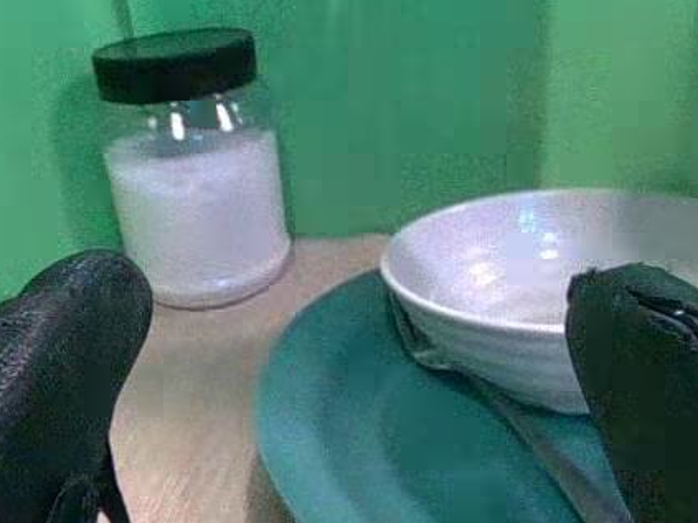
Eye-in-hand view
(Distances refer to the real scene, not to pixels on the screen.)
How much distance lies between point (248, 147) and point (556, 91), point to point? A rough figure will do. Reply in plain English.

The estimated distance from point (556, 91) to point (248, 147) is 20 cm.

Let me know the depth of point (599, 334). A rough figure will do. Reply in plain English.

The distance between the lens and point (599, 334) is 9 cm.

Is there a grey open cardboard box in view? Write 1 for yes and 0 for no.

0

